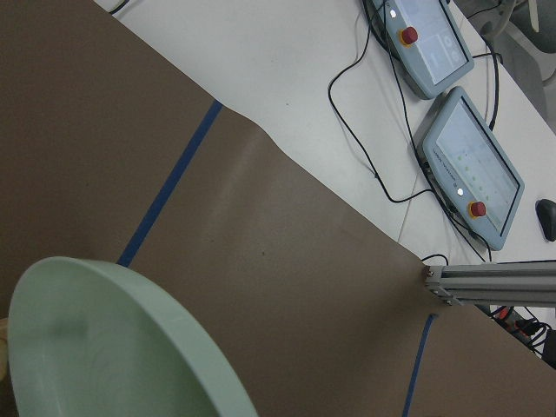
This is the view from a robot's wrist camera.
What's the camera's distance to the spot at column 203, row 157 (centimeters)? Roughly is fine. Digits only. 40
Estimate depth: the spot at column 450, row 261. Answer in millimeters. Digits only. 773
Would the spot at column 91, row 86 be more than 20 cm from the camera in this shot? yes
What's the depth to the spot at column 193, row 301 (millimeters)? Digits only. 375
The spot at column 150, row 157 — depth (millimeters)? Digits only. 373
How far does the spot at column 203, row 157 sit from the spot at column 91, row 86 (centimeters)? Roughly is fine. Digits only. 12
